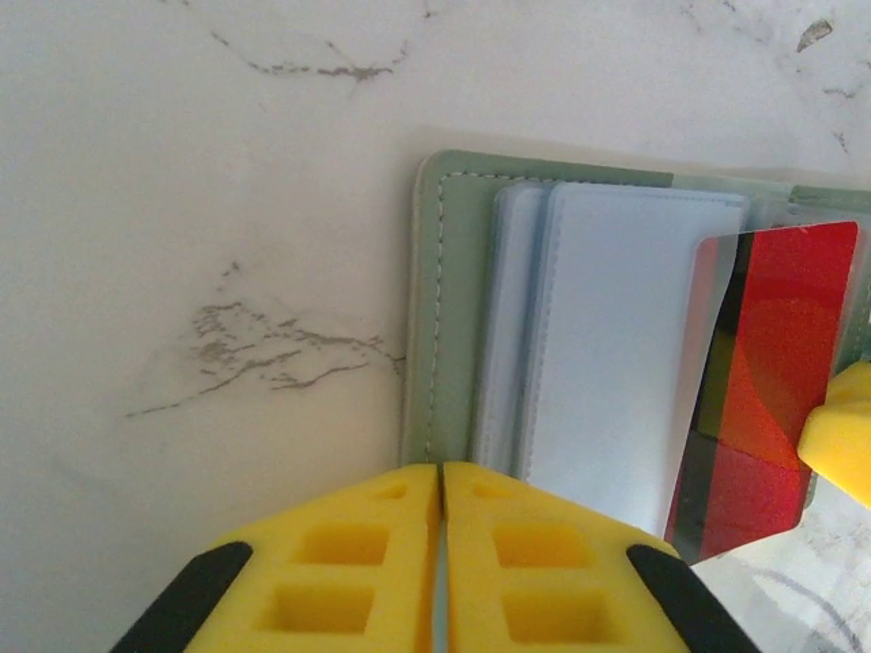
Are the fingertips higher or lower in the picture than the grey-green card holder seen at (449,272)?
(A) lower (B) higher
A
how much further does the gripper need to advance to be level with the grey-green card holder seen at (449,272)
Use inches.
0.4 inches
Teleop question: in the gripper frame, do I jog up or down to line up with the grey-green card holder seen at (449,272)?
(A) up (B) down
A
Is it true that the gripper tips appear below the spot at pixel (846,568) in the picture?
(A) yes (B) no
B
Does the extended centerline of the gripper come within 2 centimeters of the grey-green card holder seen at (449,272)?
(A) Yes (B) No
B
